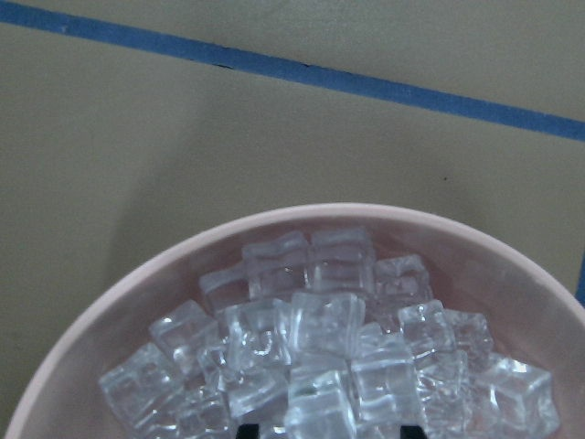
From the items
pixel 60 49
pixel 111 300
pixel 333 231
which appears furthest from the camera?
pixel 60 49

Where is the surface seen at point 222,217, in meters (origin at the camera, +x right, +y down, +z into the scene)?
(-0.036, 0.000, 0.215)

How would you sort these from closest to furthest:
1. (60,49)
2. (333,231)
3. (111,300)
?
(111,300)
(333,231)
(60,49)

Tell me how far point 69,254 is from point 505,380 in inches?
8.12

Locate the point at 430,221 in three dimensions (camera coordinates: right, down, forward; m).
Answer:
(0.039, 0.001, 0.120)

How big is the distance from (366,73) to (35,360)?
8.75 inches

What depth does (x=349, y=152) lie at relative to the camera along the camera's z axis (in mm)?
216

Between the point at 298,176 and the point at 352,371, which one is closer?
the point at 352,371

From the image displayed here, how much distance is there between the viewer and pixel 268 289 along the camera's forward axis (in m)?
0.16

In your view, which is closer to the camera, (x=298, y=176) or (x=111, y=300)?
(x=111, y=300)

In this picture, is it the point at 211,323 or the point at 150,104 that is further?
the point at 150,104

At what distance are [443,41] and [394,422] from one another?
181 mm

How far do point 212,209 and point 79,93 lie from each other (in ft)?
0.28

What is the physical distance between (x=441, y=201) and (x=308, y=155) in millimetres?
73

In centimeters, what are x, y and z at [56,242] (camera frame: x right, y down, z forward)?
(-11.8, 1.2, 21.0)

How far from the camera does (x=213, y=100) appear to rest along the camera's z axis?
0.21 m

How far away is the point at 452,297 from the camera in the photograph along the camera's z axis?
0.18m

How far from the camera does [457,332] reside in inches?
6.68

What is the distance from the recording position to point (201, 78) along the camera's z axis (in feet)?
0.69

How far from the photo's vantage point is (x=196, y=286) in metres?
0.17

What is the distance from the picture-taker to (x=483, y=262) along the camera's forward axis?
0.14 metres

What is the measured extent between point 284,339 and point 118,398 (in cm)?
6.8

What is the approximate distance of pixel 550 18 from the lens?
0.22m
